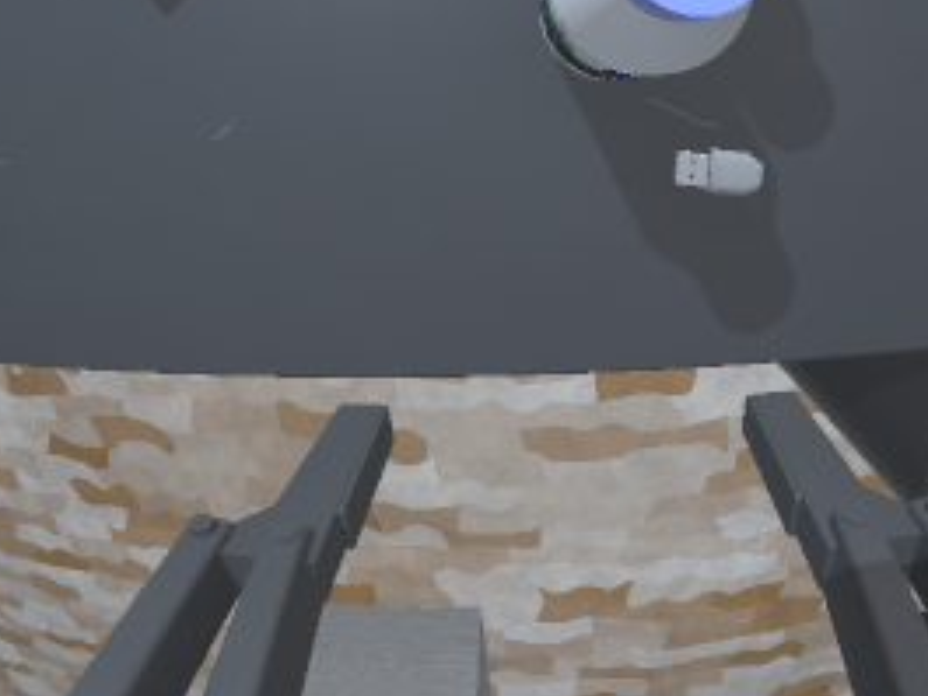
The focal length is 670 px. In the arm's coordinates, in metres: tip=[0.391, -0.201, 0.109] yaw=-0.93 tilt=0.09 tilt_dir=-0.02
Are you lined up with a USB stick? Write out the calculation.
USB stick: pixel (719, 173)
Spot straight below the gripper: (544, 268)
Error right in the picture: about 0.065 m
Error up in the picture: about 0.035 m
Picture right, in the arm's axes = (cos(yaw), sin(yaw)) = (cos(-0.93), sin(-0.93)) = (0.598, -0.802)
Picture up, in the arm's axes = (-sin(yaw), cos(yaw)) = (0.802, 0.598)
Move = error right * picture right + error up * picture up = 0.065 * (0.598, -0.802) + 0.035 * (0.802, 0.598) = (0.067, -0.031) m
Goal = tip + move = (0.391, -0.201) + (0.067, -0.031) = (0.458, -0.232) m
Length of the move = sqrt(0.067^2 + (-0.031)^2) = 0.074 m
Lined up (within 0.02 m)? 0.074 >= 0.02, so no
